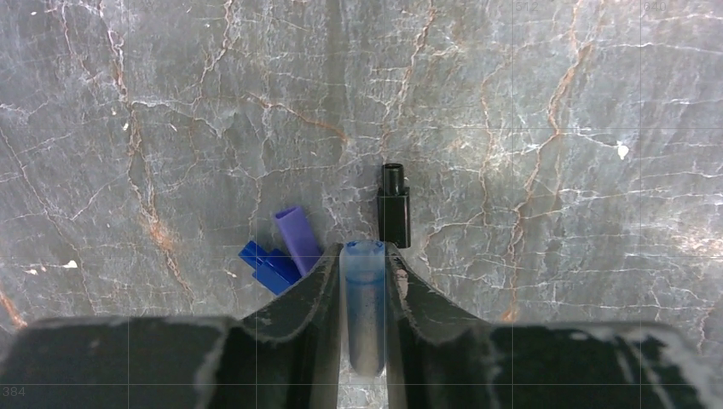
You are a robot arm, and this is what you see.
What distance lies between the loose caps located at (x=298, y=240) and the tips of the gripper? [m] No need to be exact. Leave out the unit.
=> 0.03
